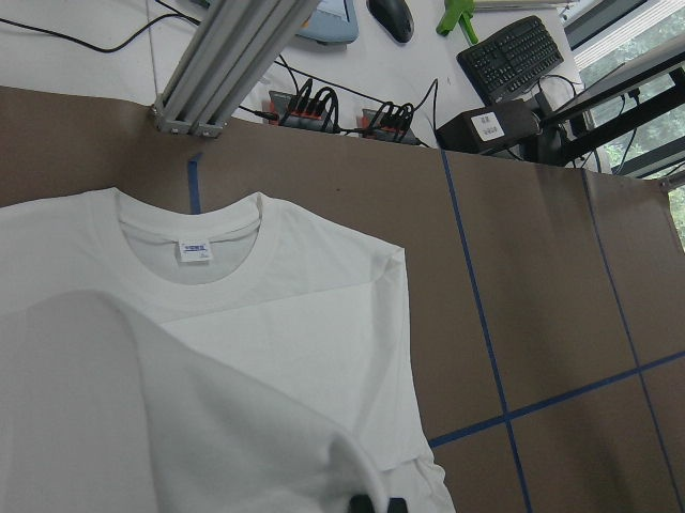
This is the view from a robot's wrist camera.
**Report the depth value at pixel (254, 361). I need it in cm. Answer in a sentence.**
In this image, the depth of pixel (254, 361) is roughly 49.0cm.

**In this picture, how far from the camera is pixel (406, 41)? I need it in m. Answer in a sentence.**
From the lens, pixel (406, 41) is about 0.945m away.

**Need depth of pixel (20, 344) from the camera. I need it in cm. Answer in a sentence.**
The depth of pixel (20, 344) is 38.2cm.

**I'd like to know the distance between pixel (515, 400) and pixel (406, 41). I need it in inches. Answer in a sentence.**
The direct distance between pixel (515, 400) and pixel (406, 41) works out to 26.5in.

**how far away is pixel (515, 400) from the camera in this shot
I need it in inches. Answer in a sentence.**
Looking through the camera, pixel (515, 400) is about 27.3in away.

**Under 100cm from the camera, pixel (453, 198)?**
yes

